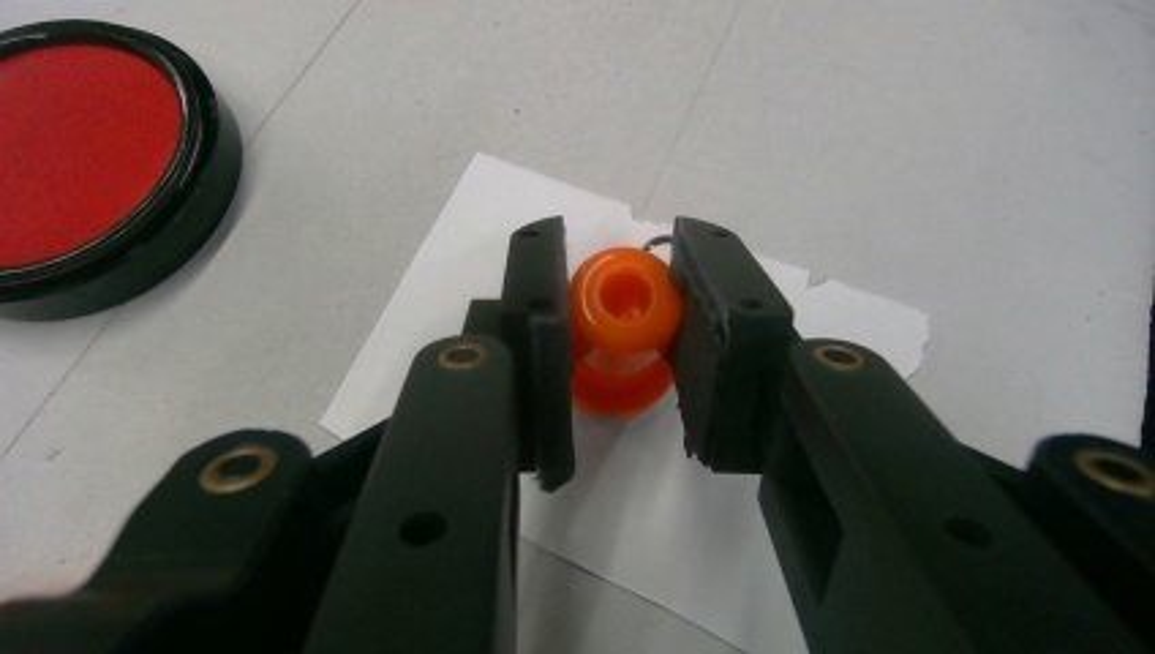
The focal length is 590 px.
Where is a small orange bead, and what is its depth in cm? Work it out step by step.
Position in the image: (622, 292)
Opposite edges: (626, 249), (626, 415)
Size in pixels = 415 - 249 = 166 px
True size ≈ 3.0 cm
Depth = focal length × true size / size in pixels = 590 × 3.0 / 166 = 10.7 cm
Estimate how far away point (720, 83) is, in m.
0.145
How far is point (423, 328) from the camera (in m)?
0.122
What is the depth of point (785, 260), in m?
0.129
